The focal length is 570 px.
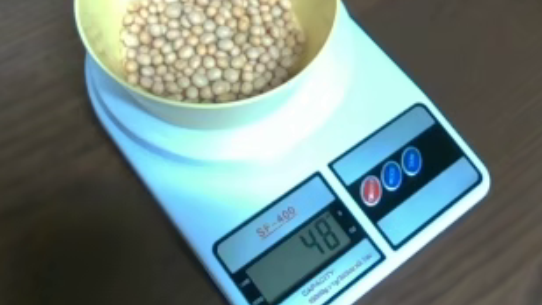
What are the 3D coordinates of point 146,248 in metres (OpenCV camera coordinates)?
(-0.063, 0.049, 0.291)

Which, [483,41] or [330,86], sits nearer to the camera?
[330,86]

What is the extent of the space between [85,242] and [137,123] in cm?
6.7

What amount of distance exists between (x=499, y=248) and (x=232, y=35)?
180 millimetres

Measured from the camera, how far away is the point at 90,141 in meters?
0.317

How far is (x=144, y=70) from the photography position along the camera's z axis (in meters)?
0.281

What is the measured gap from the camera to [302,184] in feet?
0.941

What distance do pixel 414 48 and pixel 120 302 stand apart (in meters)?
0.229

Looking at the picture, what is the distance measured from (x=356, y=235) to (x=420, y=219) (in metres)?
0.035

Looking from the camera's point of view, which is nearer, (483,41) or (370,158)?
(370,158)

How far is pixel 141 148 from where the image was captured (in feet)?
0.949

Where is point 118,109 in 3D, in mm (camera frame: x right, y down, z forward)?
(-75, -21, 285)

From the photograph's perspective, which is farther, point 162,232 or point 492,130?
point 492,130

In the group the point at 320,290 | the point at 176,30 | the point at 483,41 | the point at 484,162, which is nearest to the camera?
the point at 320,290

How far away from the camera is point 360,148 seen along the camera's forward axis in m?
0.298

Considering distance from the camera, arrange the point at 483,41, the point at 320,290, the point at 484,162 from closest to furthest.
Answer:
the point at 320,290, the point at 484,162, the point at 483,41

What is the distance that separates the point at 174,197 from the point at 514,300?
0.597ft

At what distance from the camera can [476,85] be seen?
34.8 cm

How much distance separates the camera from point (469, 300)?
0.940 feet

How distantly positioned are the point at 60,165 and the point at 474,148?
0.762 ft

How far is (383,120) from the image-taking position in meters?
0.306

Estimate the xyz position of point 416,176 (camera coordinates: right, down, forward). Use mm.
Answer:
(77, 13, 297)

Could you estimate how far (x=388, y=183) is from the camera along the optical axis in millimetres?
293
